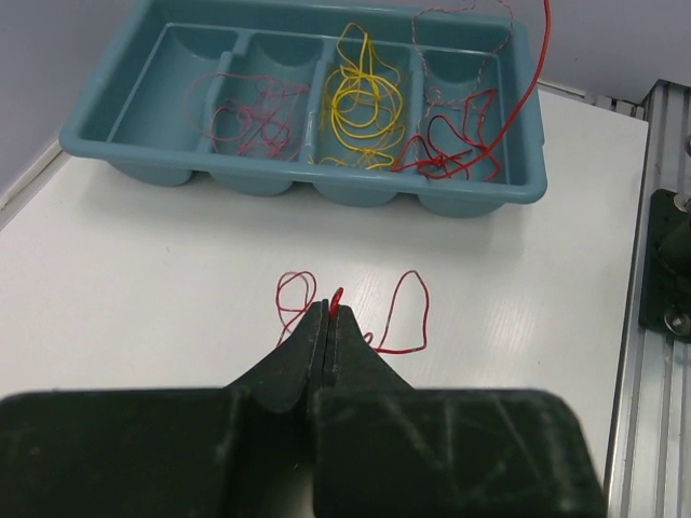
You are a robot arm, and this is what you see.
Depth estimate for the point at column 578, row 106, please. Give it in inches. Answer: 24.0 inches
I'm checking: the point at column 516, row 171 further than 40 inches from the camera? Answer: no
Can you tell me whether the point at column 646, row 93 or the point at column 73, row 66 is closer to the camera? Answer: the point at column 73, row 66
